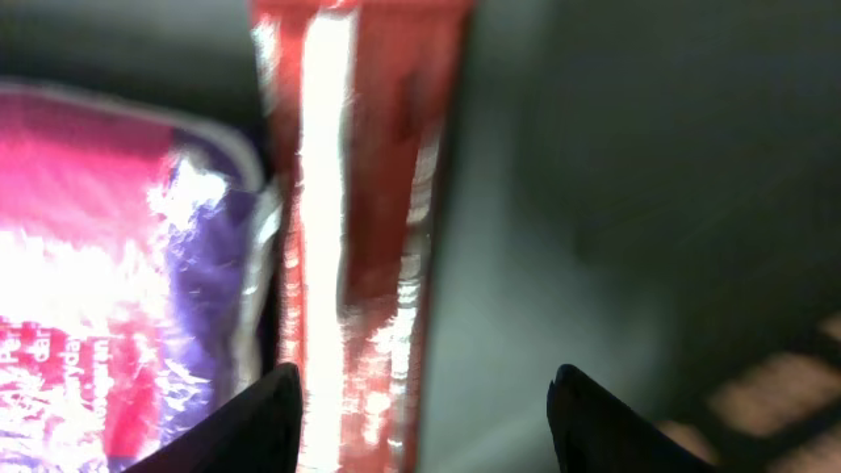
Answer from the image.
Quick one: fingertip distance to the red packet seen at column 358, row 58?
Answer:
Approximately 80 millimeters
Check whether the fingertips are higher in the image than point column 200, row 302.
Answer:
No
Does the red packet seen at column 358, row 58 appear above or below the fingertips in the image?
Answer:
Above
